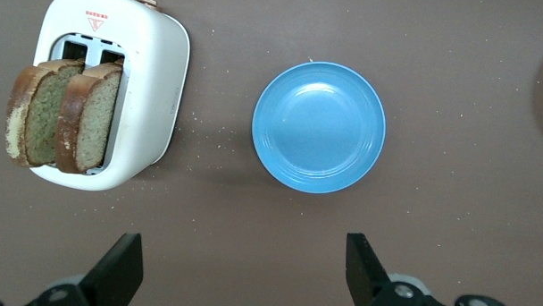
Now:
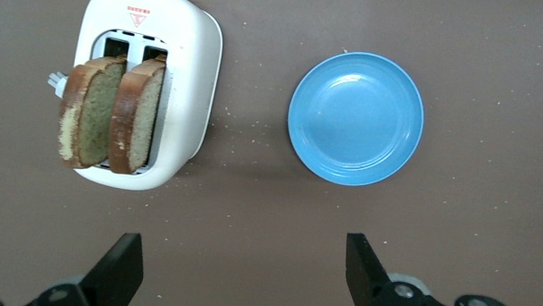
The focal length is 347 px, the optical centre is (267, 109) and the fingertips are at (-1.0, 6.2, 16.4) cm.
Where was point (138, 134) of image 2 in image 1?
[88, 134]
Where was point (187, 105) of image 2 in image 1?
[143, 108]
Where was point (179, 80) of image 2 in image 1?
[135, 83]
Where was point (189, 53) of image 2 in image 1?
[145, 58]
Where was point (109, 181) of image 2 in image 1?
[65, 181]
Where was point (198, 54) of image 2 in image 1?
[155, 59]
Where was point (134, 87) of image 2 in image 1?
[82, 89]
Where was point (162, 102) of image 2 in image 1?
[118, 105]
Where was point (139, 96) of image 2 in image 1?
[87, 97]
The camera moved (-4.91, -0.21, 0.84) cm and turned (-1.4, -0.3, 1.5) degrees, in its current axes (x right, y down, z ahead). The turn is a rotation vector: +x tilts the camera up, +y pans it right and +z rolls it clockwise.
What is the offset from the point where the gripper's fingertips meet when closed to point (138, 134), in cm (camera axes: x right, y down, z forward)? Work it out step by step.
Same point in image 1: (88, 134)
Lens distortion: small
With the camera's turn undone = (88, 134) rotated by (1.4, 0.3, -1.5) degrees = (91, 130)
Shift in x = 91 − 138 = -47 px
Pixels from centre = 91 − 267 = -176 px
Depth = (focal length × move right − pixels from centre × move ahead) / shift = (347 × (-4.91) − (-176) × 0.84) / (-47) = (-1703.77 − (-147.84)) / (-47) = -1555.93 / (-47) = 33.1 cm
Right of the camera = (x − centre x) × depth / focal length = (138 − 267) × 33.1 / 347 = -12.3 cm
Down from the camera = (y − centre y) × depth / focal length = (134 − 109) × 33.1 / 347 = 2.4 cm
Offset = (right, down, depth) − fingertips = (-12.3, 2.4, 33.1) − (-1.0, 6.2, 16.4) = (-11.3, -3.8, 16.7) cm
Between the fingers? no
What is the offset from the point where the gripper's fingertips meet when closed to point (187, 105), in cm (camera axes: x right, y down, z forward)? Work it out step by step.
Same point in image 1: (143, 108)
Lens distortion: small
With the camera's turn undone = (143, 108) rotated by (1.4, 0.3, -1.5) degrees = (145, 103)
Shift in x = 145 − 187 = -42 px
Pixels from centre = 145 − 267 = -122 px
Depth = (focal length × move right − pixels from centre × move ahead) / shift = (347 × (-4.91) − (-122) × 0.84) / (-42) = (-1703.77 − (-102.48)) / (-42) = -1601.29 / (-42) = 38.1 cm
Right of the camera = (x − centre x) × depth / focal length = (187 − 267) × 38.1 / 347 = -8.8 cm
Down from the camera = (y − centre y) × depth / focal length = (105 − 109) × 38.1 / 347 = -0.4 cm
Offset = (right, down, depth) − fingertips = (-8.8, -0.4, 38.1) − (-1.0, 6.2, 16.4) = (-7.8, -6.6, 21.7) cm
Between the fingers? no
